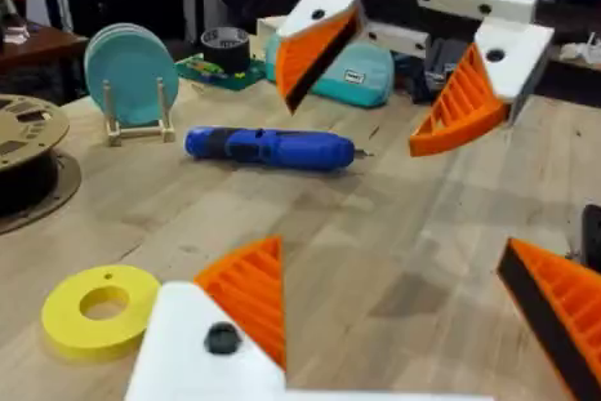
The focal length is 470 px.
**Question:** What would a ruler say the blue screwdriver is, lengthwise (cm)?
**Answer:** About 23.8 cm.

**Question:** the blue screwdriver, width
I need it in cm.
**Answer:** About 4.1 cm.

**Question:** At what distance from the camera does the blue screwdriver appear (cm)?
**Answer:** About 55.3 cm.

